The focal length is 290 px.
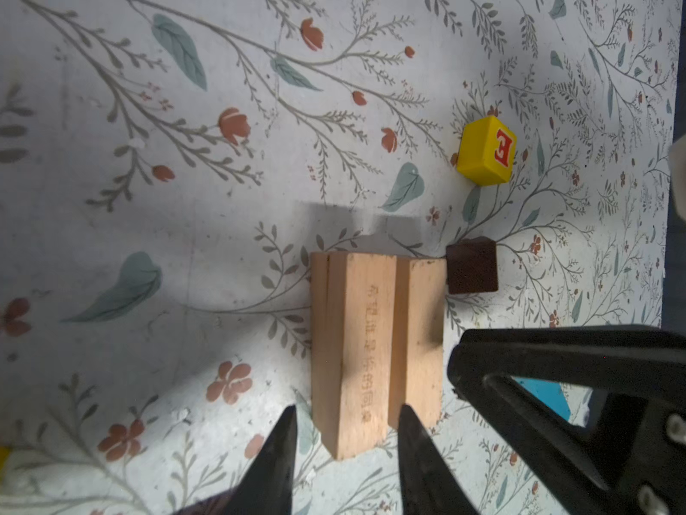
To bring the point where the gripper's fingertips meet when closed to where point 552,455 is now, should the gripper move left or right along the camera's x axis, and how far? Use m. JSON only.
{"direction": "right", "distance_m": 0.072}

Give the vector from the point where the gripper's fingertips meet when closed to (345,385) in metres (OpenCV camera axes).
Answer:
(0.001, -0.005, 0.017)

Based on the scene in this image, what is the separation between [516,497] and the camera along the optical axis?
0.243 meters

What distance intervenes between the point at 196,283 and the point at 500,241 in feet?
0.657

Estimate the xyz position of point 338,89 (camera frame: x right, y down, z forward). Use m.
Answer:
(-0.002, -0.073, 0.134)

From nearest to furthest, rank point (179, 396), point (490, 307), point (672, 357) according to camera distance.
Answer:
1. point (672, 357)
2. point (179, 396)
3. point (490, 307)

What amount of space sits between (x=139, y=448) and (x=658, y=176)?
2.069 ft

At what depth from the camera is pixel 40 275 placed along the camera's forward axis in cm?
8.6

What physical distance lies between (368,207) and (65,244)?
11.5 cm

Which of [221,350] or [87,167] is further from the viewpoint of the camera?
[221,350]

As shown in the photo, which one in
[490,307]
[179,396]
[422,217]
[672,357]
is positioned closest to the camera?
[672,357]

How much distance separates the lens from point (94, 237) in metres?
0.092

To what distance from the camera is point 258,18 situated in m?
0.114

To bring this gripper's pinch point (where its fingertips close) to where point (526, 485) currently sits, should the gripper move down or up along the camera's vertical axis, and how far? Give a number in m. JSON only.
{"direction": "down", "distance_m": 0.137}

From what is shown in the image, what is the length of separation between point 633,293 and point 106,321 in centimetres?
54.5

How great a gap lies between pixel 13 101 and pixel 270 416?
12.8cm

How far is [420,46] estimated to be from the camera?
0.159 metres

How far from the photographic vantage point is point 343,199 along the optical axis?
5.47 inches

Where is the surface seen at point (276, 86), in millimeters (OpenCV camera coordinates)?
(-27, -65, 119)

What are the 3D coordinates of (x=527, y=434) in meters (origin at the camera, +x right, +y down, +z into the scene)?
(0.068, 0.061, 0.105)

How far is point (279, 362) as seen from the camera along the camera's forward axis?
0.415 feet

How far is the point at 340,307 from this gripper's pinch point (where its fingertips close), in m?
0.037

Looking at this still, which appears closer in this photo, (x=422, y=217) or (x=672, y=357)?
(x=672, y=357)

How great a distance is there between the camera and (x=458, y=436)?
19.6 cm

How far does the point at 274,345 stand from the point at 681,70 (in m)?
0.717

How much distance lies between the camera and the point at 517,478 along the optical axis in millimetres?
242

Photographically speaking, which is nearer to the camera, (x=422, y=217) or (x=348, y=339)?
(x=348, y=339)
